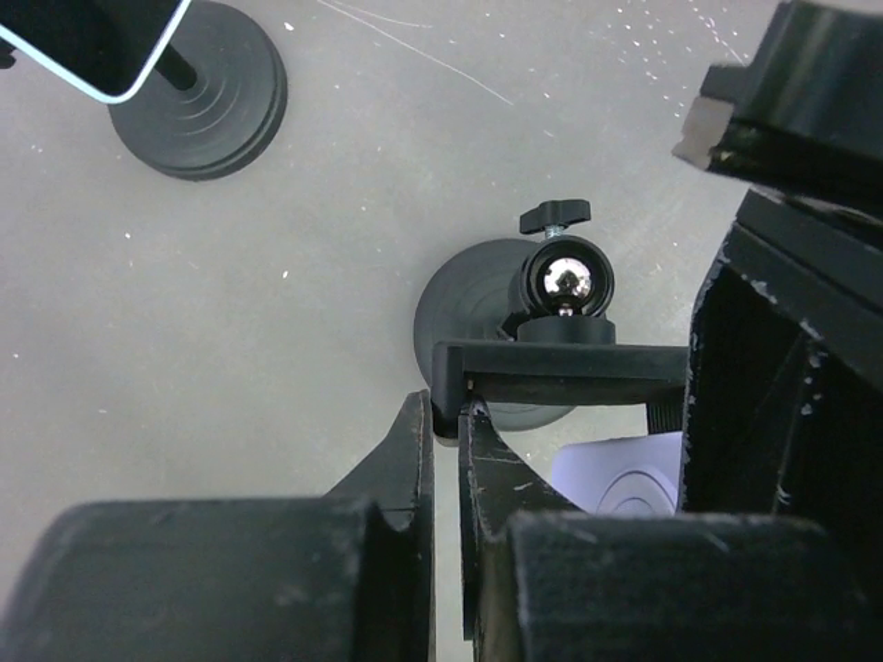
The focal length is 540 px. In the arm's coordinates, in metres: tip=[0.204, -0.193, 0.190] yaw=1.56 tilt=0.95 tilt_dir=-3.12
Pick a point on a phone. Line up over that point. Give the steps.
Phone: at (102, 44)
Going straight down, the gripper lands at: (472, 387)
Error right in the image ≈ -0.137 m
Error up in the image ≈ 0.137 m
Image right, in the arm's axes = (cos(yaw), sin(yaw)) = (cos(1.56), sin(1.56)) = (0.011, 1.000)
Image up, in the arm's axes = (-sin(yaw), cos(yaw)) = (-1.000, 0.011)
Move = error right × image right + error up × image up = -0.137 × (0.011, 1.000) + 0.137 × (-1.000, 0.011) = (-0.139, -0.135) m
Target = tip + move = (0.204, -0.193) + (-0.139, -0.135) = (0.065, -0.328) m
Distance to move = √((-0.139)² + (-0.135)²) = 0.194 m
Lined up before moving (within 0.02 m)? 0.194 ≥ 0.02, so no
